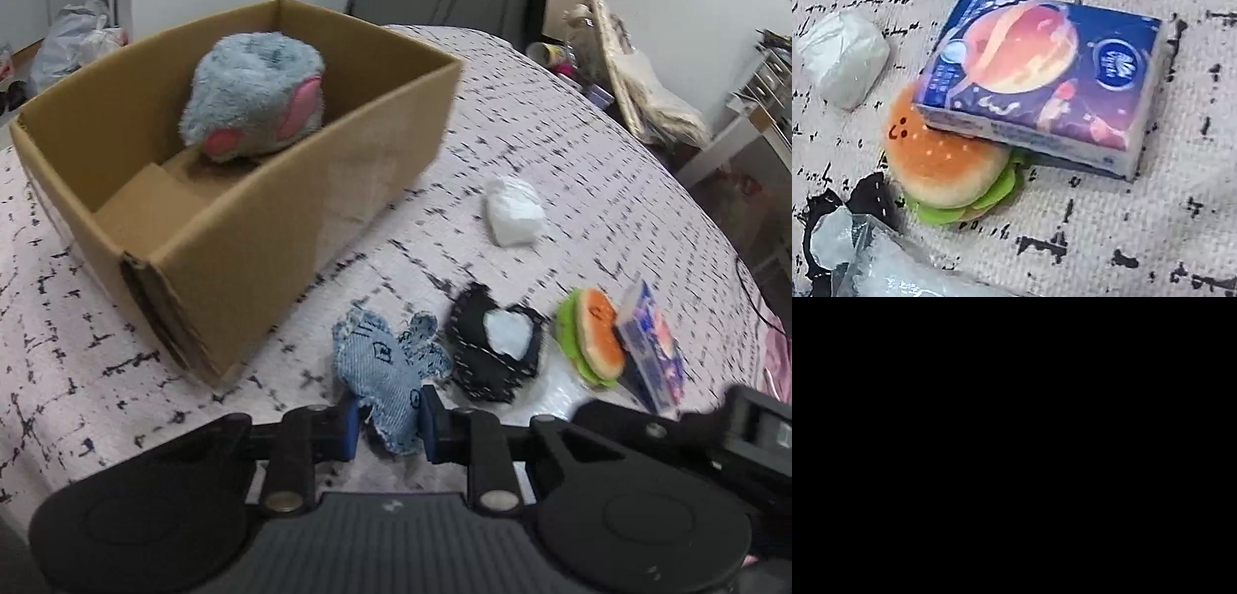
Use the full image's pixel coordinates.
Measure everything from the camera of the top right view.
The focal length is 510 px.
In reality, the white wad at (845,55) is 4.3 cm wide.
The tissue pack at (1044,76) sits 14.4 cm from the camera.
Of the white wad at (845,55) and the burger toy at (946,162), the one in front from the camera's view is the burger toy.
